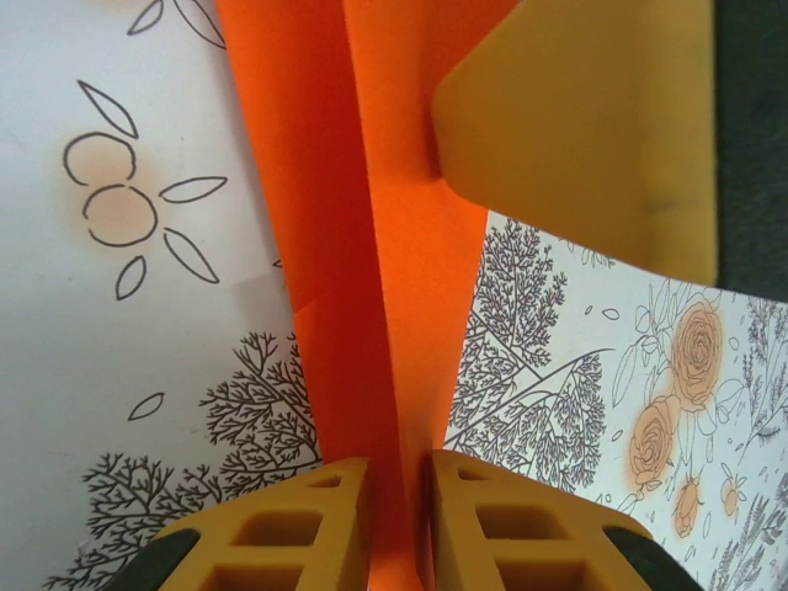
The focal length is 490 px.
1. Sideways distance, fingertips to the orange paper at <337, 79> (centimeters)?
1.0 centimeters to the left, more or less.
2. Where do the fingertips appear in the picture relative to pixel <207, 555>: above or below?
The fingertips appear above pixel <207, 555> in the picture.
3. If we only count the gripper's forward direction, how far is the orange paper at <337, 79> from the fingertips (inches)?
0.6 inches ahead.
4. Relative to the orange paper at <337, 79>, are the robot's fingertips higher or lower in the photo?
In the photo, the robot's fingertips appear lower than the orange paper at <337, 79>.
